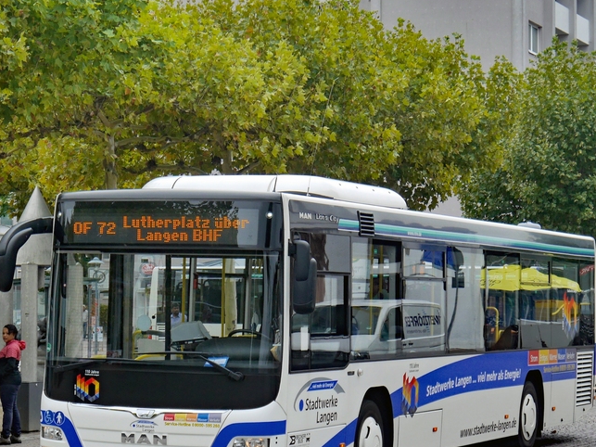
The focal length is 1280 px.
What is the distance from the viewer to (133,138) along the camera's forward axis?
2613 cm

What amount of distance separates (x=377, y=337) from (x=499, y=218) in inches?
1250

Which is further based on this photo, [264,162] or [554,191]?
[554,191]

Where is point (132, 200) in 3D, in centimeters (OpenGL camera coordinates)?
(-145, 20, -1117)

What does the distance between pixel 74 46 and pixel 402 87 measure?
1370 centimetres

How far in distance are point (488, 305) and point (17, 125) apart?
10.9 metres

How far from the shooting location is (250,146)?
26.5m

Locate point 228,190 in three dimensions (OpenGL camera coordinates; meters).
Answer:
(-0.61, 0.29, -11.12)

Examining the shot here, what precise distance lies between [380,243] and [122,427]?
327 centimetres

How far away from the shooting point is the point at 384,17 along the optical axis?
55.1 m

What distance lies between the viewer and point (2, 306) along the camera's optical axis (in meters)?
19.1

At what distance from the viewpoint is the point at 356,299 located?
12.0 meters

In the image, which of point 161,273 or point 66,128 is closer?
point 161,273

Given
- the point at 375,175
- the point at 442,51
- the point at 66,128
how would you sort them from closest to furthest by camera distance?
the point at 66,128
the point at 375,175
the point at 442,51

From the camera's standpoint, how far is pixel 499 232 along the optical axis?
15.4 meters

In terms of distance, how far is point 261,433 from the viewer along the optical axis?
10553 mm

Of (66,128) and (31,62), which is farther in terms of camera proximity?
(66,128)

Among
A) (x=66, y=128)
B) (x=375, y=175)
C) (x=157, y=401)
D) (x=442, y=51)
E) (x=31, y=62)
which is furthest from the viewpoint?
(x=442, y=51)

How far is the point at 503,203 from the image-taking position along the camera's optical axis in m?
43.3

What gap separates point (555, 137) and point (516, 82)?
4042 millimetres

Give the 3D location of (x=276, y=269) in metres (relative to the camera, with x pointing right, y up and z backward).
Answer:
(-0.18, -0.39, -10.84)

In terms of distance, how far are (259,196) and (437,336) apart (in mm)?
3524

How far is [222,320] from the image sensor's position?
10.8 m
